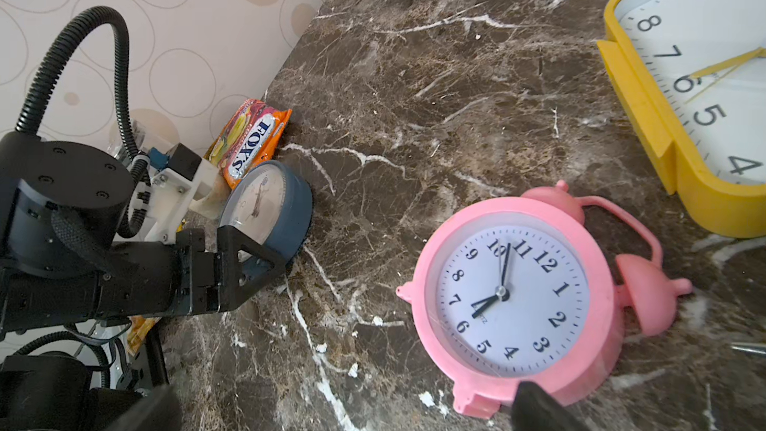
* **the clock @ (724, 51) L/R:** right
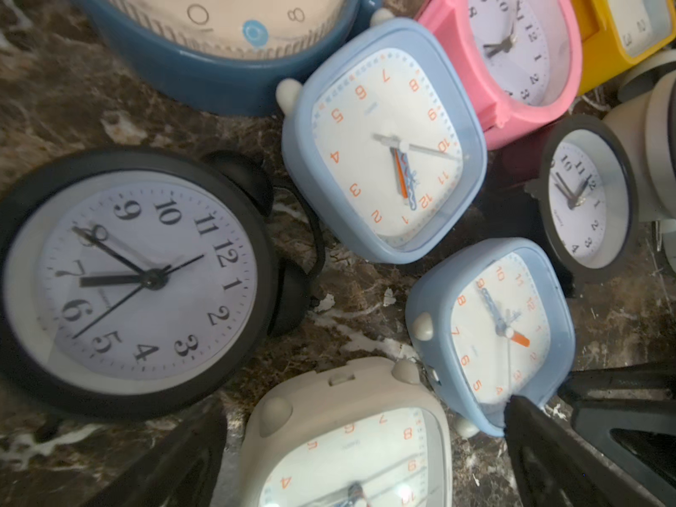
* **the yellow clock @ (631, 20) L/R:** right
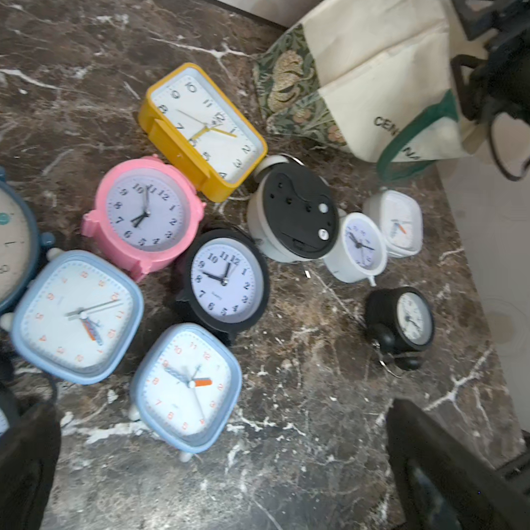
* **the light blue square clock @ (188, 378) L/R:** left
